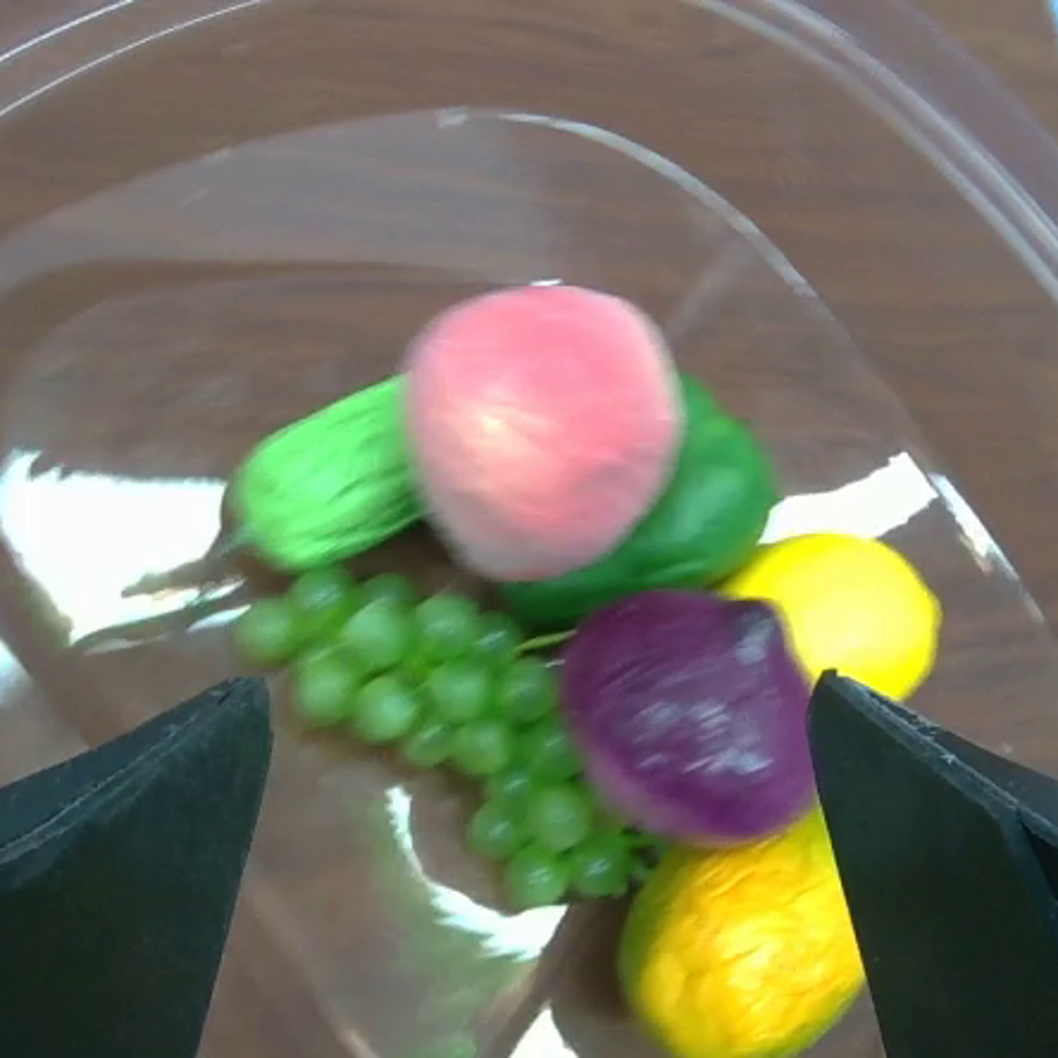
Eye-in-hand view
Question: Which would a vertical shutter slit moving right-to-left across the frame expose first, the pink fruit seen at (x=544, y=415) or the yellow lemon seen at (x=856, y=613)?
Answer: the yellow lemon

Question: Drawing a vertical line through the yellow lemon, how many of the pink fruit seen at (x=544, y=415) and the yellow lemon lie strictly to its left in the picture: one or none?
Answer: one

